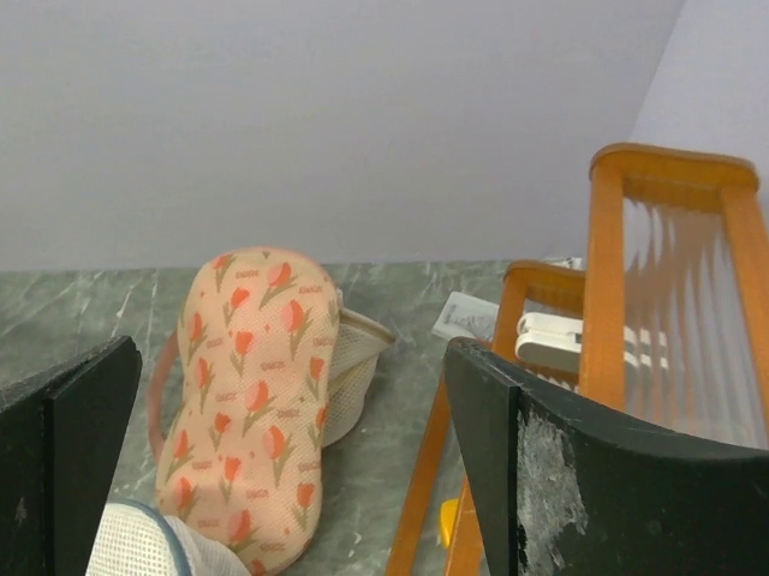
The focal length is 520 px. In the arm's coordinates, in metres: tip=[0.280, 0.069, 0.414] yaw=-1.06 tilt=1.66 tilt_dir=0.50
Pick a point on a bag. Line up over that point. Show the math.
Bag: pixel (288, 355)
Going straight down, the gripper lands: below the image
Offset right in the image ~ -0.033 m
Offset up in the image ~ 0.212 m
Image right, in the arm's axes = (cos(yaw), sin(yaw)) = (cos(-1.06), sin(-1.06)) = (0.489, -0.872)
Image up, in the arm's axes = (-sin(yaw), cos(yaw)) = (0.872, 0.489)
Move = offset right * image right + offset up * image up = -0.033 * (0.489, -0.872) + 0.212 * (0.872, 0.489) = (0.169, 0.132) m
Goal = tip + move = (0.280, 0.069) + (0.169, 0.132) = (0.449, 0.201) m
Distance to move = sqrt(0.169**2 + 0.132**2) = 0.214 m
Lined up before moving (within 0.02 m)? 0.214 >= 0.02, so no
